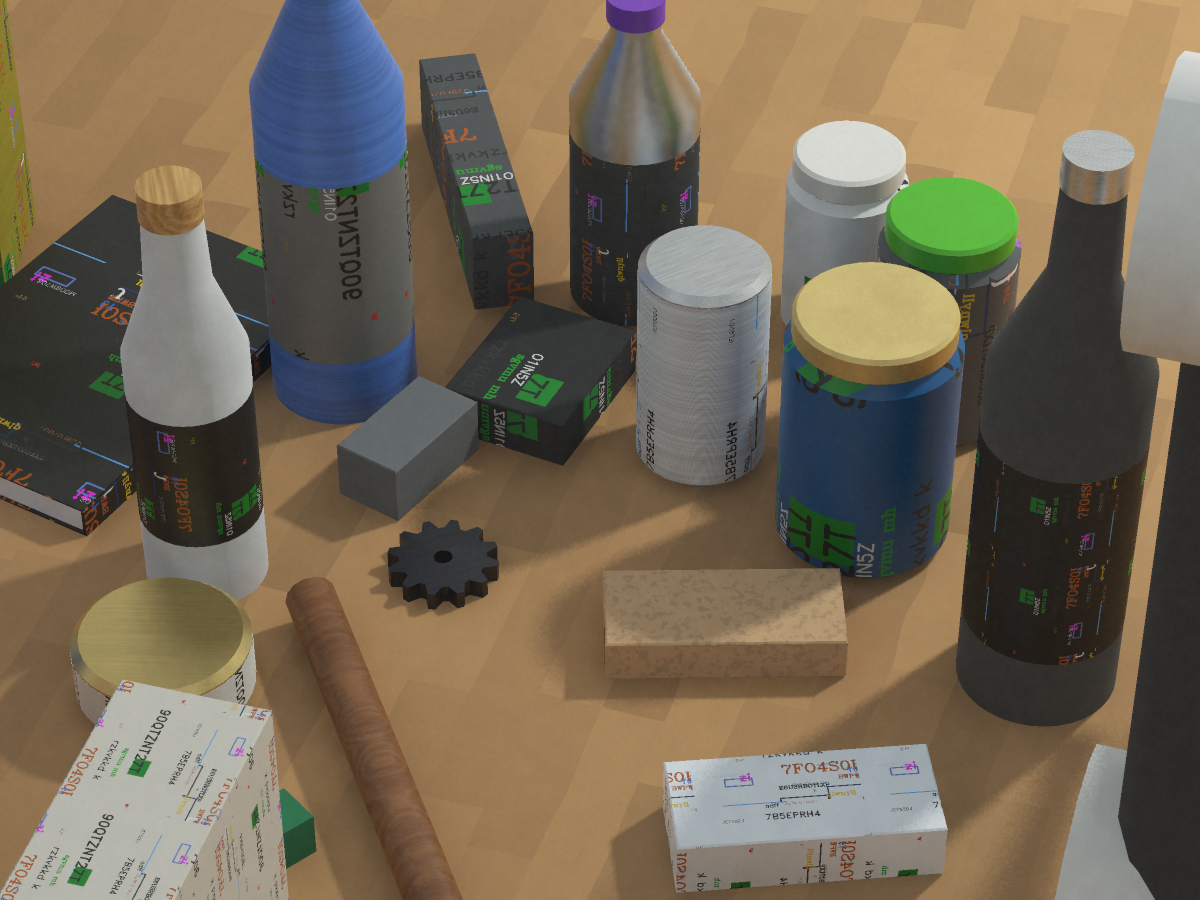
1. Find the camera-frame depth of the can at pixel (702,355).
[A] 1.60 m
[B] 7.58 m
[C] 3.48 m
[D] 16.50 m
[A] 1.60 m
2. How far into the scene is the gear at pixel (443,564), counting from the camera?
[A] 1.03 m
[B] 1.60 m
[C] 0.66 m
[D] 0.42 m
[B] 1.60 m
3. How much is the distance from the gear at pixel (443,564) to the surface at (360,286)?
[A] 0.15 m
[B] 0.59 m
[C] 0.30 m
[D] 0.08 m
[A] 0.15 m
